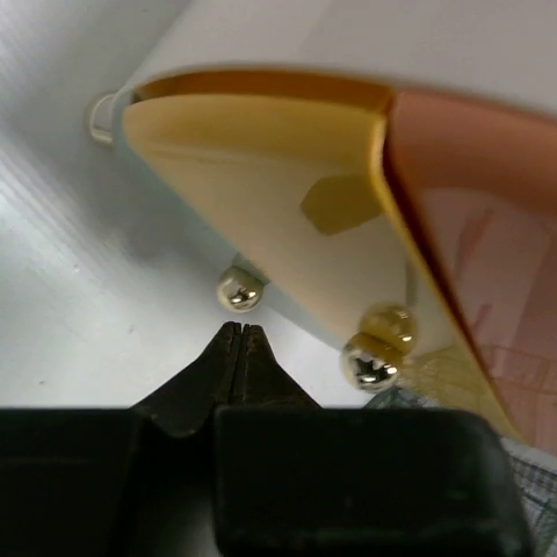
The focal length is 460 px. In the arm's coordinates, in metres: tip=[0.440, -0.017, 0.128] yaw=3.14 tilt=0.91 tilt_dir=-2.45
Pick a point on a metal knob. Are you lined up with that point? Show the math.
Metal knob: at (238, 289)
Where the gripper would land if lowered vertically: (87, 257)
Gap right in the image ≈ 0.044 m
Gap up in the image ≈ -0.011 m
Image right, in the arm's axes = (cos(yaw), sin(yaw)) = (cos(3.14), sin(3.14)) = (-1.000, 0.002)
Image up, in the arm's axes = (-sin(yaw), cos(yaw)) = (-0.002, -1.000)
Move = gap right · image right + gap up · image up = 0.044 · (-1.000, 0.002) + (-0.011) · (-0.002, -1.000) = (-0.044, 0.011) m
Target = tip + move = (0.440, -0.017) + (-0.044, 0.011) = (0.396, -0.006) m
Distance to move = √((-0.044)² + 0.011²) = 0.045 m
Lined up (within 0.02 m)? 0.045 ≥ 0.02, so no
